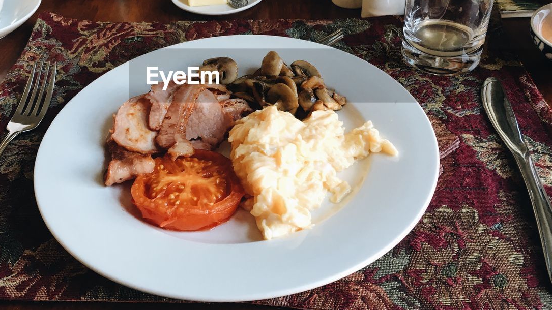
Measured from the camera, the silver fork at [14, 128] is 24.9 inches away.
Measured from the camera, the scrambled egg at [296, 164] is 21.8 inches away.
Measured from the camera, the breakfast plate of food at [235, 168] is 22.2 inches away.
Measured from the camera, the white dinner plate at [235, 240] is 20.6 inches away.
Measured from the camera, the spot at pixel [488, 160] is 22.9 inches away.
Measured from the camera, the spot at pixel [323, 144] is 22.6 inches away.
